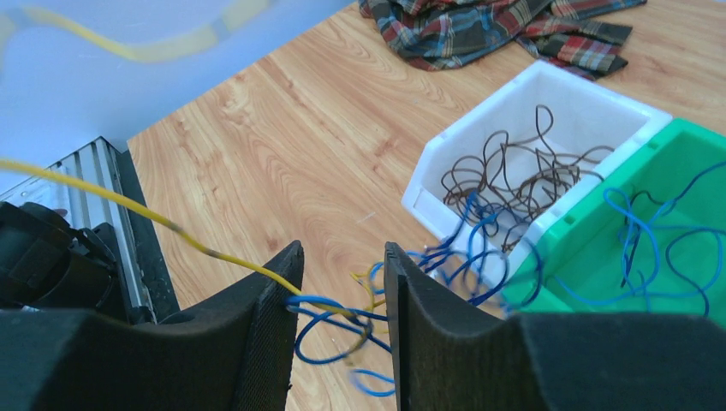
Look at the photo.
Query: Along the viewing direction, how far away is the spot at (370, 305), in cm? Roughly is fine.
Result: About 33cm.
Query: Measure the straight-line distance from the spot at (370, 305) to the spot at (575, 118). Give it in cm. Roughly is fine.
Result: 25cm
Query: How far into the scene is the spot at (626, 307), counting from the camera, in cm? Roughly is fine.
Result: 28cm or so.
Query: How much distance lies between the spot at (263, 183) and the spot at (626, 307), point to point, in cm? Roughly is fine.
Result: Roughly 38cm.
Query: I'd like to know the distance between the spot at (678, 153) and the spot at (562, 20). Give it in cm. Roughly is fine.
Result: About 27cm, straight-line.
